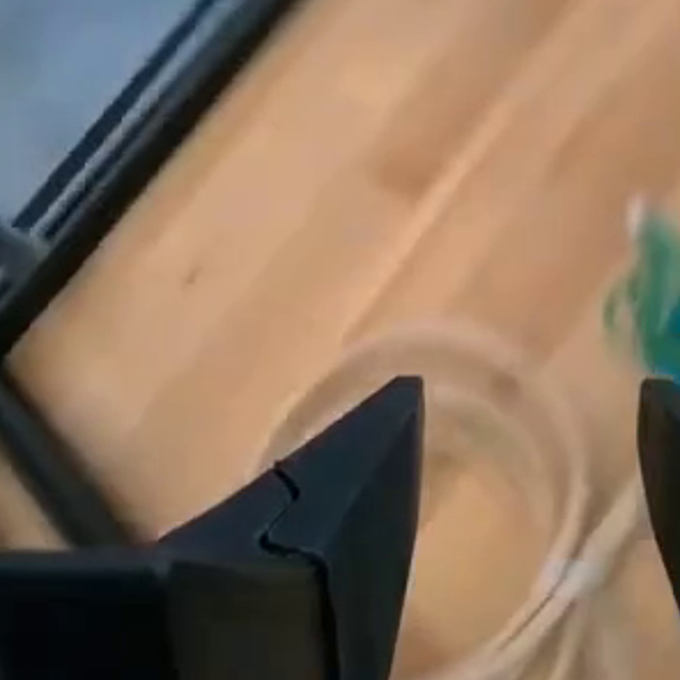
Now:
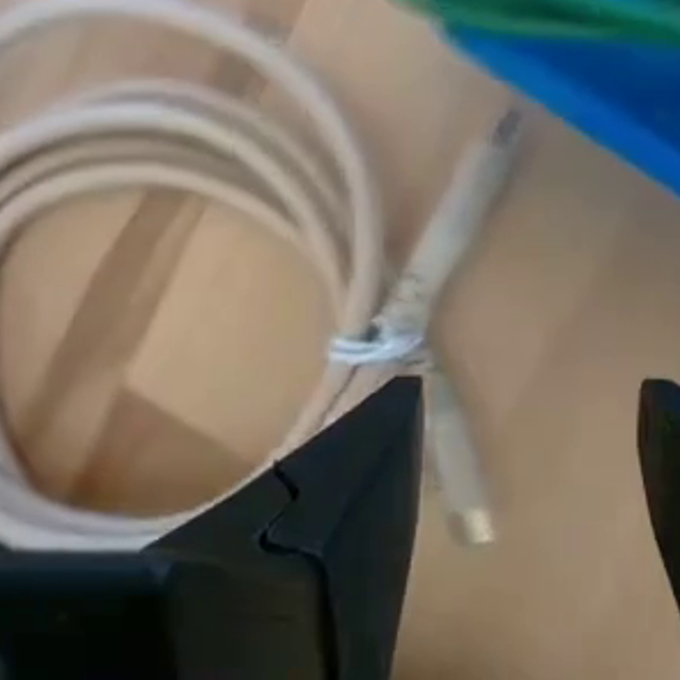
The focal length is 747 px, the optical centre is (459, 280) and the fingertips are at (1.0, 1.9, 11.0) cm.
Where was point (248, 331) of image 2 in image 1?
[480, 554]
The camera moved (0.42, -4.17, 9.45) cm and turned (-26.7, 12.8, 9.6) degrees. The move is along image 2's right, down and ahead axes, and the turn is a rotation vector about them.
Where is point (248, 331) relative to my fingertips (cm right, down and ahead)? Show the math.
Match in image 1: (480, 554)
Lens distortion: small
Without the rotation = (480, 554) rotated by (26.7, -12.8, -9.6) degrees = (328, 203)
Disparity in y = 203 - 331 = -128 px
Pixels from centre = 203 - 280 = -77 px
Depth = (focal length * move down - pixels from centre * move ahead) / disparity = (747 * (-4.17) - (-77) * 9.45) / (-128) = (-3114.99 - (-727.65)) / (-128) = -2387.34 / (-128) = 18.7 cm
Right of the camera = (x - centre x) * depth / focal length = (248 - 459) * 18.7 / 747 = -5.3 cm
Down from the camera = (y - centre y) * depth / focal length = (331 - 280) * 18.7 / 747 = 1.3 cm
From the fingertips = (right, down, depth) - fingertips = (-5.3, 1.3, 18.7) - (1.0, 1.9, 11.0) = (-6.3, -0.6, 7.7) cm
Between the fingers? no
